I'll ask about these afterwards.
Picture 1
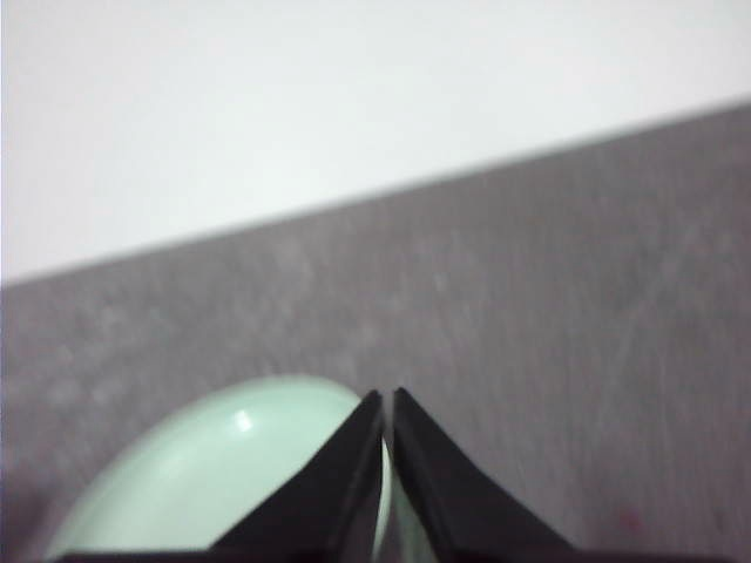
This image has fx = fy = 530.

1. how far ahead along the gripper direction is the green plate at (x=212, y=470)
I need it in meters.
0.180 m
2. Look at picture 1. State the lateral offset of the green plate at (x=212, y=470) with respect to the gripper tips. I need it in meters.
0.115 m left
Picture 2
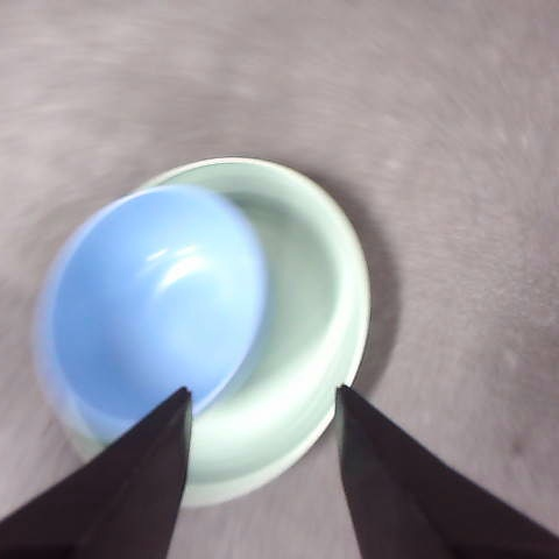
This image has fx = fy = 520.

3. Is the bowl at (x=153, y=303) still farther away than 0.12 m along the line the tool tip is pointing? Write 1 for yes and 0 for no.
1
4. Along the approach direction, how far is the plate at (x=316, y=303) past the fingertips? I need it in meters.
0.162 m
